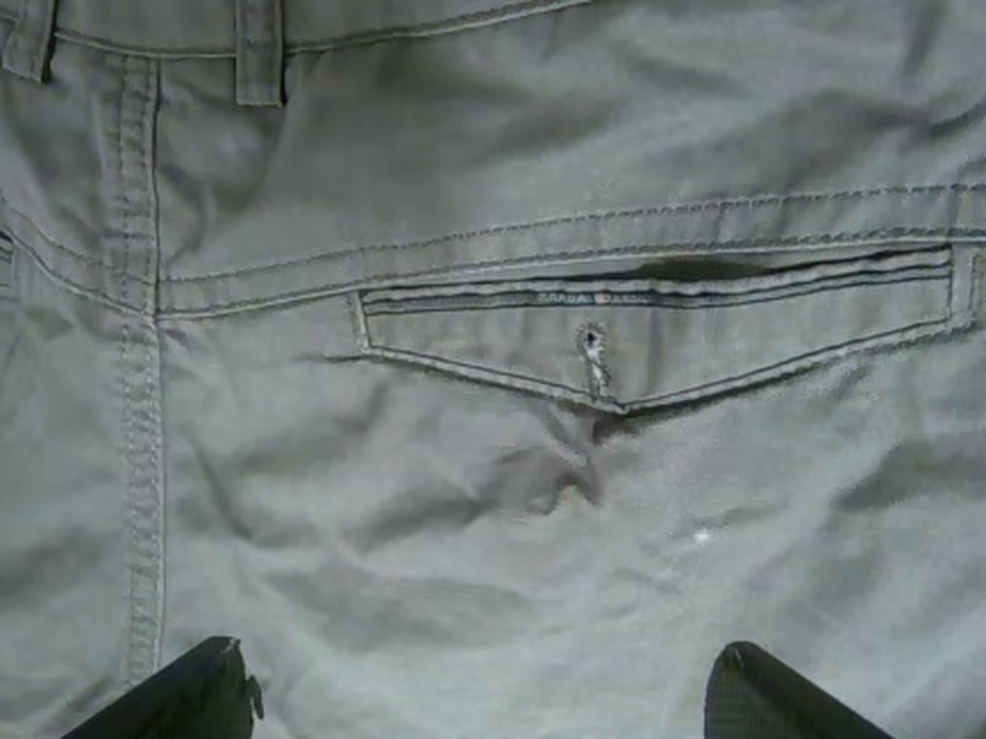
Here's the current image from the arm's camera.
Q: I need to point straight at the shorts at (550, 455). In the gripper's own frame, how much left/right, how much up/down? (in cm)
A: 1.9 cm right / 2.3 cm down
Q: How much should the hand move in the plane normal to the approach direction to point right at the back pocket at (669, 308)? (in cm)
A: 4.5 cm right / 2.0 cm up
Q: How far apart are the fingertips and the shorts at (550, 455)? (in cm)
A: 10.7 cm
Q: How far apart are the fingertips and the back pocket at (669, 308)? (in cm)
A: 10.8 cm
